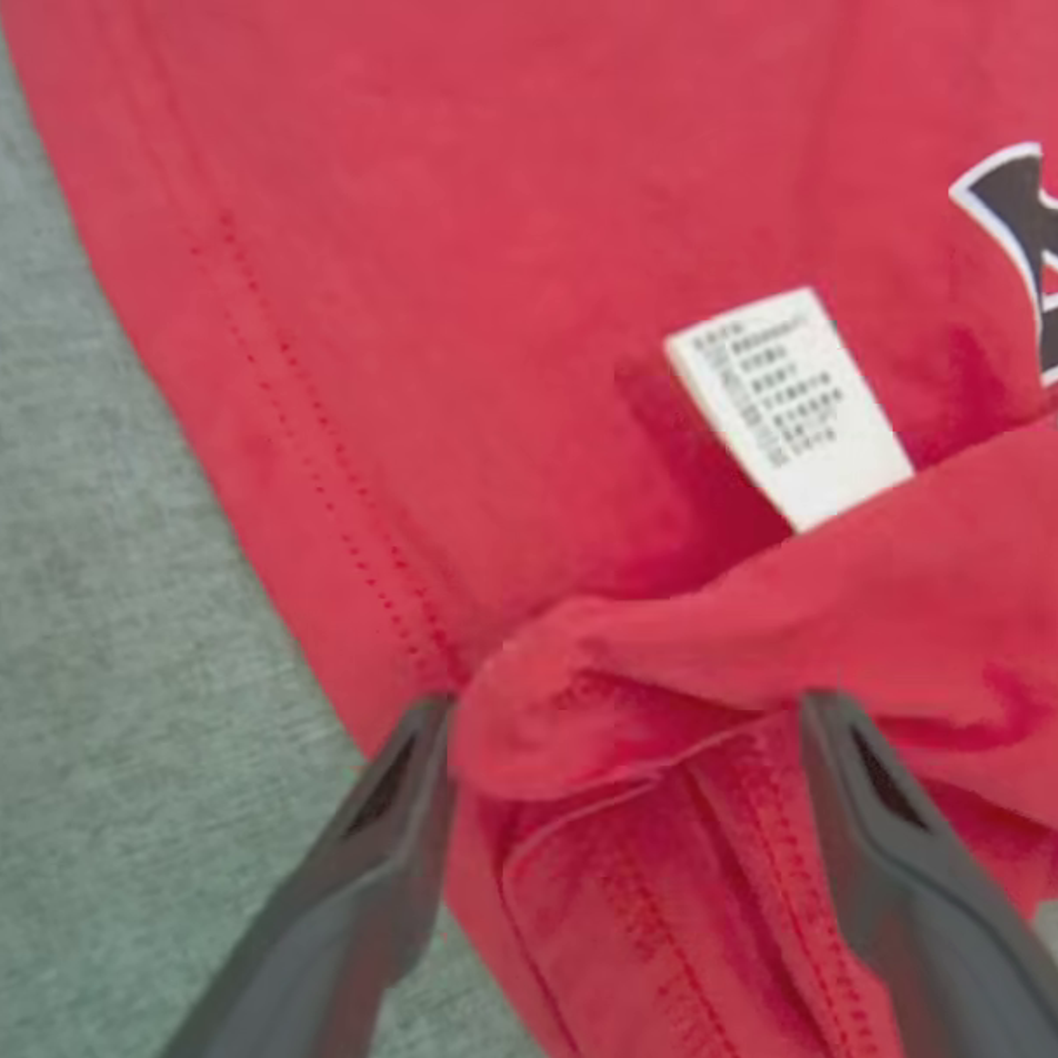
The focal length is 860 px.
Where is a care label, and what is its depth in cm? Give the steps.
Pixel: (764, 362)
Edges: (733, 311), (846, 509)
Apparent size = sqrt((846 - 733)^2 + (509 - 311)^2) = 228 px
True size ≈ 3.1 cm
Depth = focal length * true size / apparent size = 860 * 3.1 / 228 = 11.7 cm
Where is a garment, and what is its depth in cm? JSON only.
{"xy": [425, 188], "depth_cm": 12.1}
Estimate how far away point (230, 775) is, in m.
0.102
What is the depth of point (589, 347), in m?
0.126
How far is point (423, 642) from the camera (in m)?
0.110
